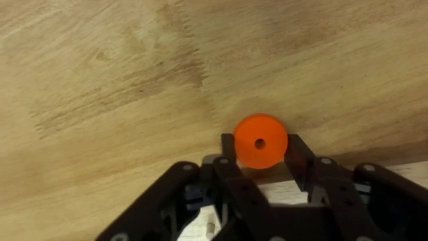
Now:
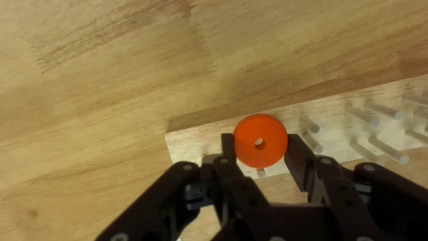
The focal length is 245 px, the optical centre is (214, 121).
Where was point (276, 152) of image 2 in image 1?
moved
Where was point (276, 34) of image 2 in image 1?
[293, 107]
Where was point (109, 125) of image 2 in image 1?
[110, 194]
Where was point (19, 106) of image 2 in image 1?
[14, 172]
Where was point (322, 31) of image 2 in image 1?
[343, 106]
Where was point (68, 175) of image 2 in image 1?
out of view
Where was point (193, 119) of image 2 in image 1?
hidden
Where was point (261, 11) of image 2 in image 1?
[278, 84]
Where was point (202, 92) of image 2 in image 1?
hidden
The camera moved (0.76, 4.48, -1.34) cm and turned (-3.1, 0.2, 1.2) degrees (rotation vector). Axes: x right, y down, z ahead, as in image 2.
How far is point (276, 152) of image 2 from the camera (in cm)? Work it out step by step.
Match in image 1: it moved, so can't triangulate
Depth ~ 16.7 cm
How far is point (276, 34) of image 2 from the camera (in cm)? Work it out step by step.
Match in image 1: (293, 107)
Lens distortion: small
Corrected for the turn = (293, 107) rotated by (3.1, -0.2, -1.2) degrees = (292, 92)
Disparity in y = 92 - 34 = 58 px
Pixels from centre = 92 - 121 = -29 px
Depth = (focal length * move down - pixels from centre * move ahead) / disparity = (245 * 4.48 - (-29) * (-1.34)) / 58 = (1097.6 - 38.86) / 58 = 1058.74 / 58 = 18.3 cm
